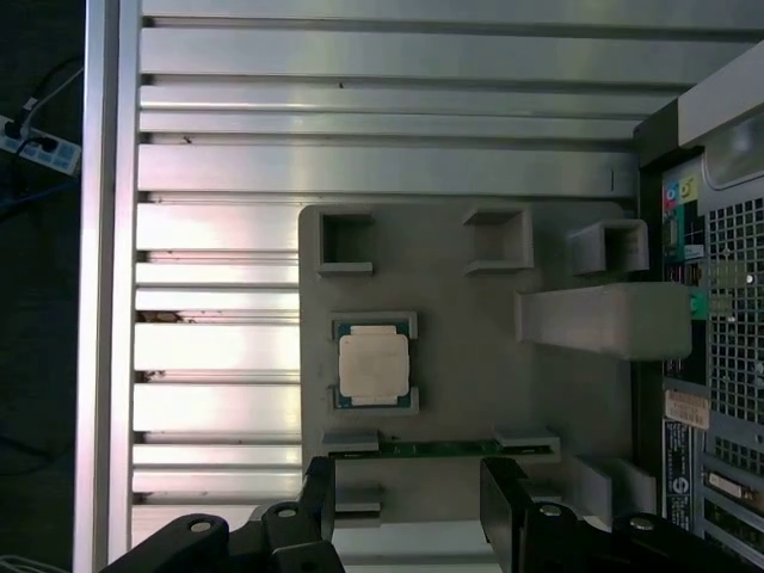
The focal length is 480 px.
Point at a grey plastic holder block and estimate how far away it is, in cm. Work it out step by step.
Pixel: (611, 245)
Opposite edges: (570, 248), (647, 245)
Size in the image = sqrt((647 - 570)**2 + (248 - 245)**2) = 77 px
Physical size ~ 4.4 cm
Depth = focal length * physical size / size in the image = 480 * 4.4 / 77 = 27.4 cm
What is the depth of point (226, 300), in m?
0.312
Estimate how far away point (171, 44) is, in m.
0.315
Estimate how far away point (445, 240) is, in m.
0.309
